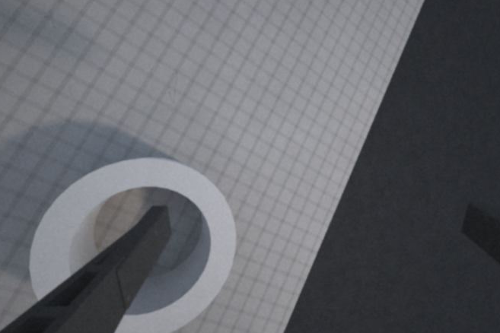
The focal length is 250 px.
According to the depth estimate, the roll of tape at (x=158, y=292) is 6.8 inches from the camera.
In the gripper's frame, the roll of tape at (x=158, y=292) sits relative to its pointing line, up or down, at 3.7 inches down.
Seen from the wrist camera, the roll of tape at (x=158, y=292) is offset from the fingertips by 3.6 inches to the left.
